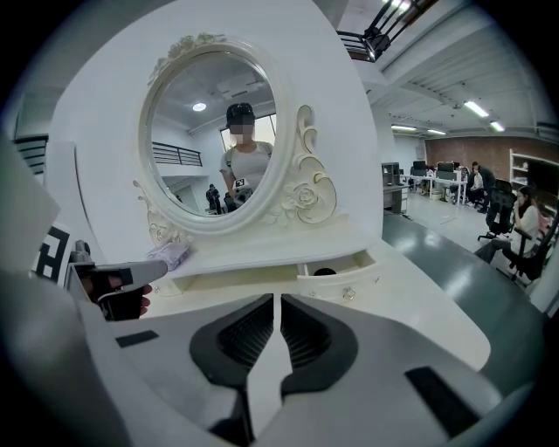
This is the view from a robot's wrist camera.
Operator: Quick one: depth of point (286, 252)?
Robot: 11.3 in from the camera.
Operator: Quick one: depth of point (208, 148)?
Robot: 161.4 in from the camera.
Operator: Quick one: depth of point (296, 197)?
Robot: 12.9 in from the camera.
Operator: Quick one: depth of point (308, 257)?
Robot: 9.9 in from the camera.
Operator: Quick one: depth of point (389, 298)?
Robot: 7.7 in from the camera.
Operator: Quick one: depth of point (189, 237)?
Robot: 15.3 in from the camera.
